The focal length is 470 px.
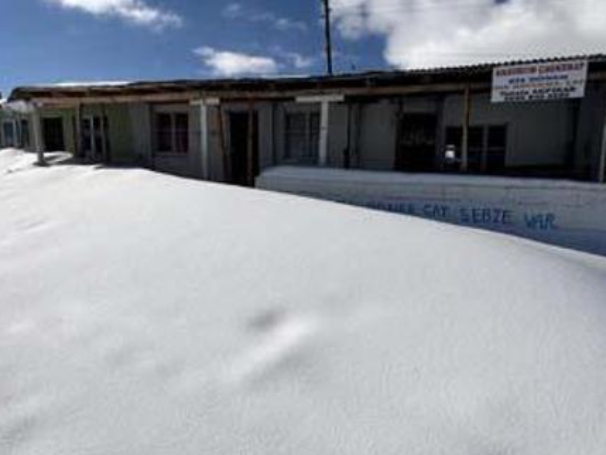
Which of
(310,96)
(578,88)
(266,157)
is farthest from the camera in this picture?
(266,157)

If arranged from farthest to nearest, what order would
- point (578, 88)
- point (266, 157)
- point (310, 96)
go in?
point (266, 157)
point (310, 96)
point (578, 88)

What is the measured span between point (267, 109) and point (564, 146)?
729 cm

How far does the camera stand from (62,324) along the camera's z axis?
2.96 metres

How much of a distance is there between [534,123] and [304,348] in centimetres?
1037

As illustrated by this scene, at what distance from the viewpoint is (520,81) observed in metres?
8.59

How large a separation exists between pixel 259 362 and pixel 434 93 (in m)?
9.99

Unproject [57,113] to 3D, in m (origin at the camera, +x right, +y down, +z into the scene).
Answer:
(-8.43, -3.88, 16.32)

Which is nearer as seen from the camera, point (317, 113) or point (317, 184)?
point (317, 184)

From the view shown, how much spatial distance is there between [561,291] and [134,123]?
13361 millimetres

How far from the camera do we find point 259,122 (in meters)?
13.0

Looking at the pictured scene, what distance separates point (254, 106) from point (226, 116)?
0.94 metres

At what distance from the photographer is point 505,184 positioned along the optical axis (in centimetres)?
818

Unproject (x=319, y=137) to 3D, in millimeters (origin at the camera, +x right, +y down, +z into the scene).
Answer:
(405, -2150, 11492)

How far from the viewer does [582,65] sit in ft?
26.4

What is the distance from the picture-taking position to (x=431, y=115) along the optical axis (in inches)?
464

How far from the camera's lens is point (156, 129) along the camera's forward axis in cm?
1395

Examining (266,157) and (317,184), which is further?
(266,157)

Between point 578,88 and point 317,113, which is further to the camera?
point 317,113

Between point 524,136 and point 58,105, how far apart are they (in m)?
12.5

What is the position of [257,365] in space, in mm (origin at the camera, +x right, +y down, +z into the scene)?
(-243, 741, 2504)

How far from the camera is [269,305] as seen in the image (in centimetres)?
309

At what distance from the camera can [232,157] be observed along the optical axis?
13576 mm
